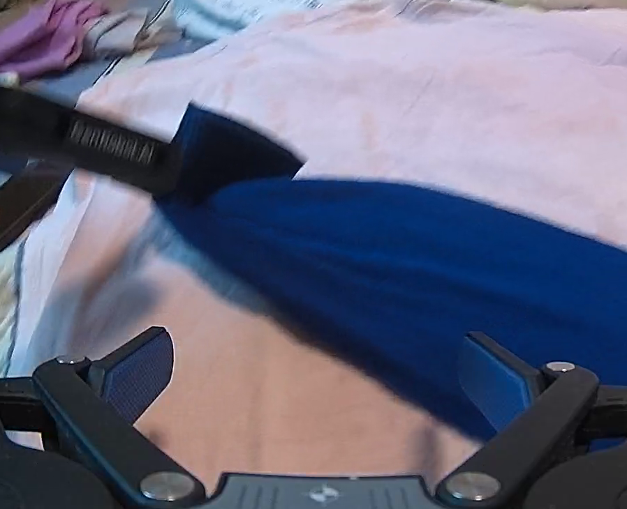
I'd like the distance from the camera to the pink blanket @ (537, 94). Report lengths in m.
0.355 m.
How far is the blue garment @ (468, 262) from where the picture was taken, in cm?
23.3 cm.
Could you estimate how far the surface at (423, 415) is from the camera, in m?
0.186 m.
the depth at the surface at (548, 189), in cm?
27.4 cm.
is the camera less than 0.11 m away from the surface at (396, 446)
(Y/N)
N.
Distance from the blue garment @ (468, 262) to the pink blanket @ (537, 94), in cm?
19.9 cm.
